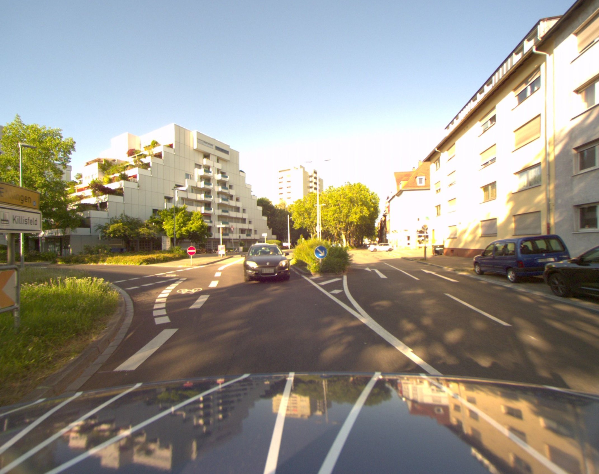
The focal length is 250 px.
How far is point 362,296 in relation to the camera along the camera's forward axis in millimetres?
7497

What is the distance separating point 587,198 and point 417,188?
1506 inches

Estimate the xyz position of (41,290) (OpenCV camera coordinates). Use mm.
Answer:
(-6029, 1248, 5698)

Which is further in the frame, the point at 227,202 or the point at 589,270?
the point at 227,202

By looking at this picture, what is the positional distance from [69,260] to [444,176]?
37.8 meters

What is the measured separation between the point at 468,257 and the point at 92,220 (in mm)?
49403

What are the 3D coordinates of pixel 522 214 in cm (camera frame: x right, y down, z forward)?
(1391, -136, 1645)

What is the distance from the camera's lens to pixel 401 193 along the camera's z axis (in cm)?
5122

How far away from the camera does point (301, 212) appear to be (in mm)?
62482

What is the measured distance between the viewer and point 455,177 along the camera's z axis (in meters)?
26.6

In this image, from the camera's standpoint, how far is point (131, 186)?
43.6 meters

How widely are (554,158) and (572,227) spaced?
390cm

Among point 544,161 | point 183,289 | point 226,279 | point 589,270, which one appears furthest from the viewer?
point 544,161

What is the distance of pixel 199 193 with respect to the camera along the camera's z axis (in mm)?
55693

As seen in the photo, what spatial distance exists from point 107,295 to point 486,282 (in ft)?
46.4

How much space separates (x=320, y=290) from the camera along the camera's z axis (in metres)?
8.54

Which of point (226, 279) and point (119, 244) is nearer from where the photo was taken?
point (226, 279)

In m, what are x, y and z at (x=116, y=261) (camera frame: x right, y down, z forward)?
(-14.38, 1.92, 19.36)

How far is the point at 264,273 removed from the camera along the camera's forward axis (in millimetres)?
9013

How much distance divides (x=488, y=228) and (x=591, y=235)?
8.93 metres

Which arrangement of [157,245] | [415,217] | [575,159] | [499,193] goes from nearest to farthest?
[575,159]
[499,193]
[157,245]
[415,217]

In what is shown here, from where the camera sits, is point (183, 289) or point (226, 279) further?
point (226, 279)

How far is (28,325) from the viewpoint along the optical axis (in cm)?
397
